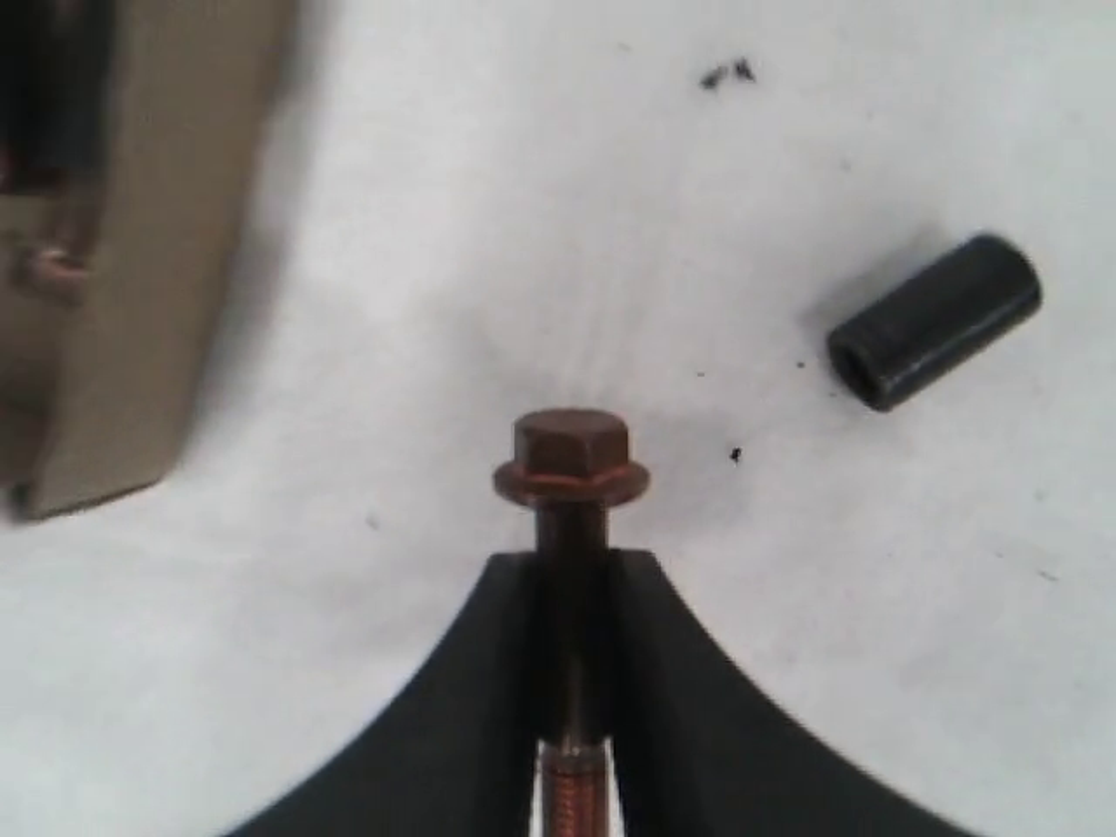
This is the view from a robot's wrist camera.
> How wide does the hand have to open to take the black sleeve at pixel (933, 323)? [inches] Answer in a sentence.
Measured across, the black sleeve at pixel (933, 323) comes to 0.7 inches.
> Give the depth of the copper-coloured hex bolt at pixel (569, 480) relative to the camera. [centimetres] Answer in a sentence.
The estimated depth of the copper-coloured hex bolt at pixel (569, 480) from the camera is 10.5 centimetres.
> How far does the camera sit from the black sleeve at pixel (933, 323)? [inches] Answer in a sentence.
In this image, the depth of the black sleeve at pixel (933, 323) is roughly 5.7 inches.
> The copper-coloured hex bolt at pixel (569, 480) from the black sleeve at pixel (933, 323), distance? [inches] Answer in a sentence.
Measured in 3D, the distance from the copper-coloured hex bolt at pixel (569, 480) to the black sleeve at pixel (933, 323) is 3.0 inches.
